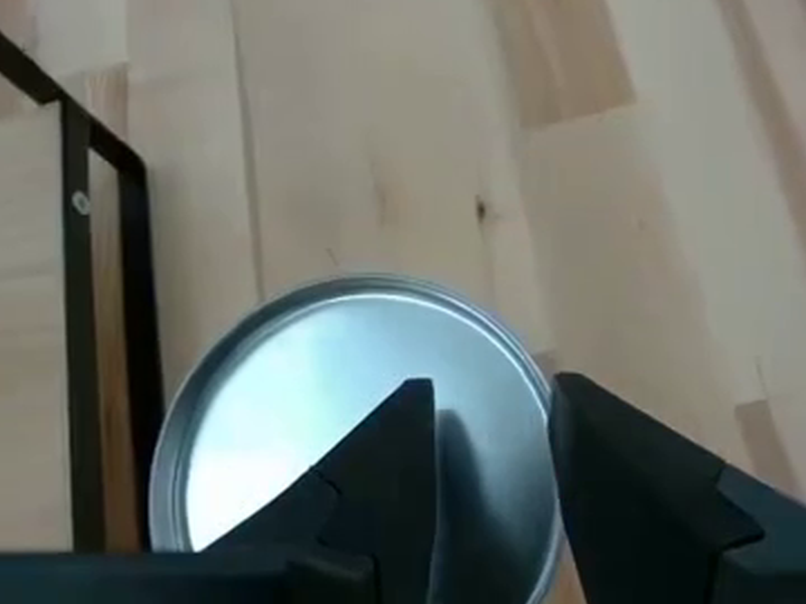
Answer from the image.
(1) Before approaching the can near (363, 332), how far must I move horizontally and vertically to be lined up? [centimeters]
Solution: Move 2.0 centimeters left and 0.5 centimeters up to align with the can near (363, 332).
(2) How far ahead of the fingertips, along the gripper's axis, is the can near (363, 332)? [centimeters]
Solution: 1.7 centimeters along the approach axis.
